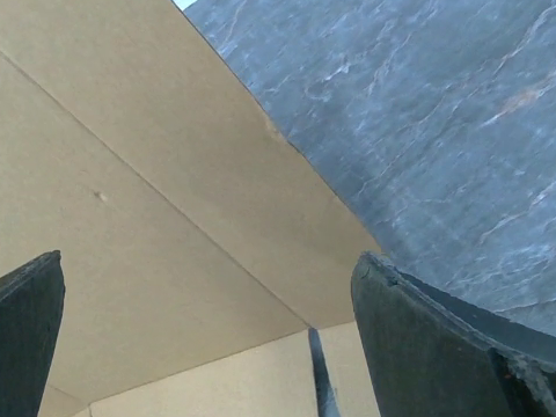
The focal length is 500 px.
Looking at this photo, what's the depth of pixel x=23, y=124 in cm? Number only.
17.9
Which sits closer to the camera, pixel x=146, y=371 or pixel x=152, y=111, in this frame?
pixel x=152, y=111
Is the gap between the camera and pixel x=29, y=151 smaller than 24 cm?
yes
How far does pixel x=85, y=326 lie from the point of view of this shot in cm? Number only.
27.4
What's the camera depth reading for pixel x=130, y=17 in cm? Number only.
15.0
